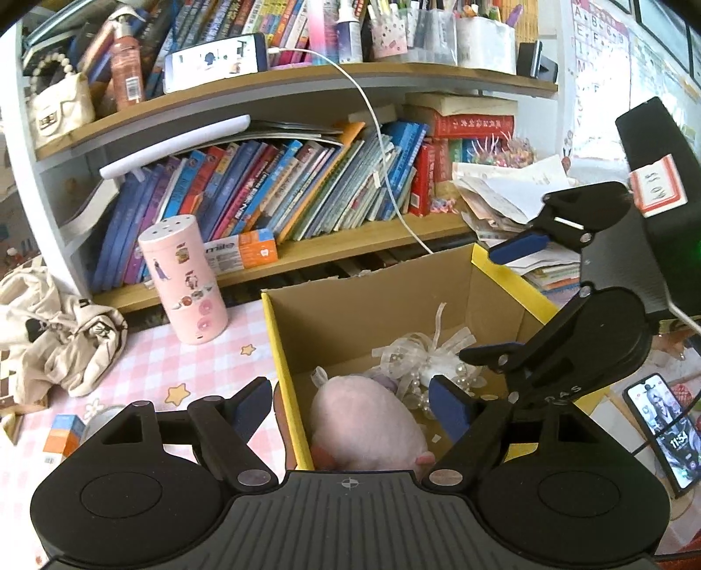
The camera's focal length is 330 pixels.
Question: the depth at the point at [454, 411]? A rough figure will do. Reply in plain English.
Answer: Relative to the camera, the point at [454, 411] sits at a depth of 11cm.

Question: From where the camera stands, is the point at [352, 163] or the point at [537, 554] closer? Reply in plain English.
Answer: Of the two, the point at [352, 163] and the point at [537, 554], the one nearest the camera is the point at [537, 554].

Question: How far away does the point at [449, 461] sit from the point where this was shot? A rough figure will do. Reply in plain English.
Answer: The image puts the point at [449, 461] at a depth of 7cm.

